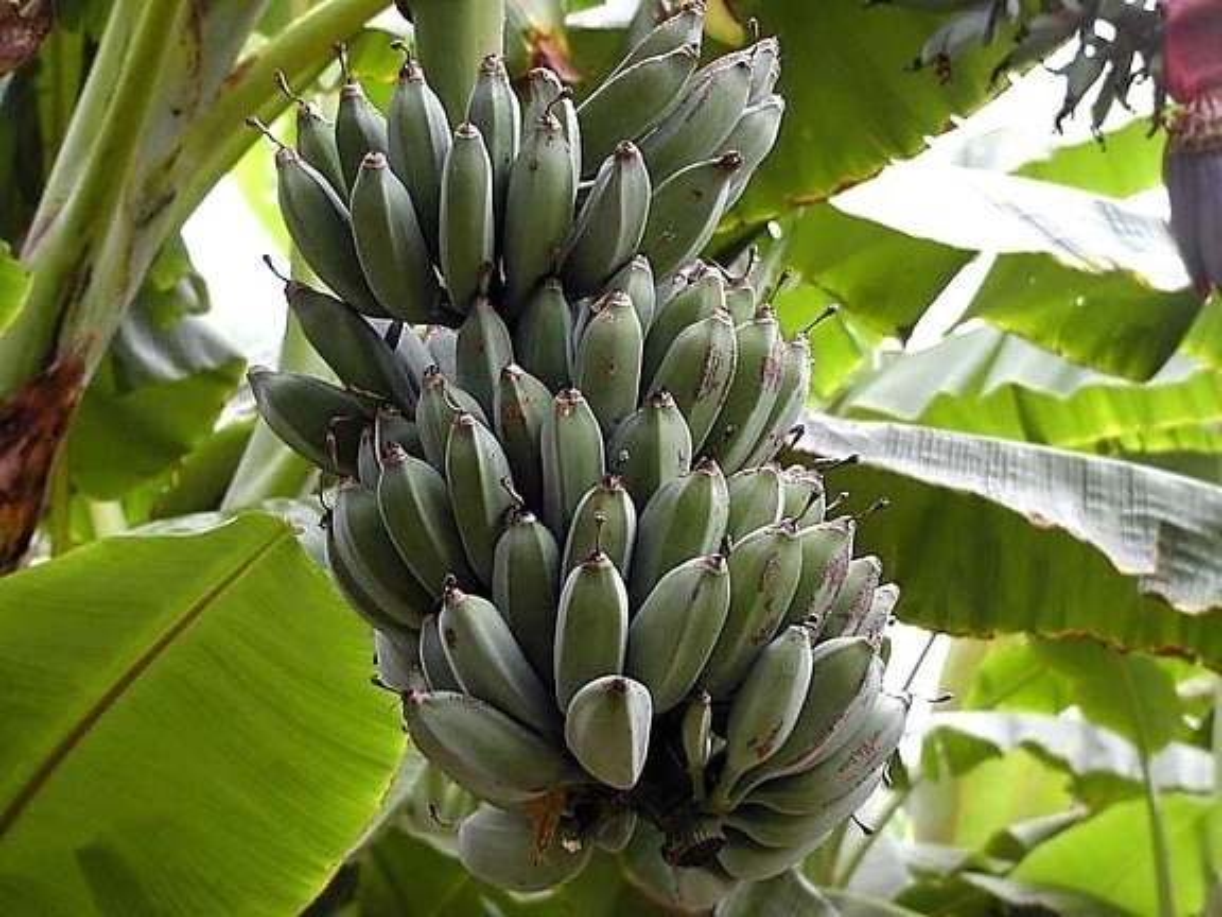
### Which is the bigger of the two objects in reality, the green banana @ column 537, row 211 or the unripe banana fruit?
unripe banana fruit

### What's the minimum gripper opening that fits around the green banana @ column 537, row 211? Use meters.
0.04

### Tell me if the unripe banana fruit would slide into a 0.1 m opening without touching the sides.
no

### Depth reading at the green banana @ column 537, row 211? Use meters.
1.50

